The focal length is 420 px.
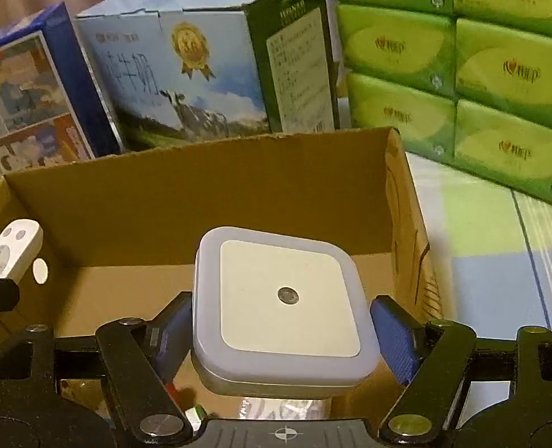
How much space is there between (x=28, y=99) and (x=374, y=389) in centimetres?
43.2

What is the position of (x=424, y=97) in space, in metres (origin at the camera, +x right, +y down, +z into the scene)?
(0.146, -0.124, 0.386)

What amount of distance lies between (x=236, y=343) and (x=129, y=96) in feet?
1.400

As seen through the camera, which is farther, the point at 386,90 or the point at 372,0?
the point at 386,90

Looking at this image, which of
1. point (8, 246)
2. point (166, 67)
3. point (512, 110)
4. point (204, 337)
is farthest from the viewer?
point (166, 67)

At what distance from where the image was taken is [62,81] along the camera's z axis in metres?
0.385

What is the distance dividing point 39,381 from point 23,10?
5.585 feet

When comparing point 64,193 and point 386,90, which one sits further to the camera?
point 386,90

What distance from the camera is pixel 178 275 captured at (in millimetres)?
379

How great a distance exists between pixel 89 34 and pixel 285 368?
46.3 centimetres

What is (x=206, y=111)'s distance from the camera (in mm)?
400

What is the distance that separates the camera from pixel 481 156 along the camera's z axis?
1.247 ft

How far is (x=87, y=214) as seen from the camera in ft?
1.136

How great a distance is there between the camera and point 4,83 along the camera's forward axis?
36.7 cm

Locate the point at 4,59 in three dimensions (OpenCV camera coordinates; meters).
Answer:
(-0.283, -0.166, 0.350)

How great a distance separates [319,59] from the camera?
397 mm

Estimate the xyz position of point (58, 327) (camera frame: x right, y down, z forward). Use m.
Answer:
(-0.207, 0.100, 0.359)

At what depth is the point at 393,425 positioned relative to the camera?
2.31 inches

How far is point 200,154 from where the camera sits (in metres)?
0.294

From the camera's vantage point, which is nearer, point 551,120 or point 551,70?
point 551,70

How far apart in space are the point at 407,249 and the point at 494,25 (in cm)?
21.3

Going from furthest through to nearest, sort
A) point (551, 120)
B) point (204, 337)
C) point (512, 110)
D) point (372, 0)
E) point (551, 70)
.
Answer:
point (372, 0) → point (512, 110) → point (551, 120) → point (551, 70) → point (204, 337)

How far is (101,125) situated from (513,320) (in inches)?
18.97
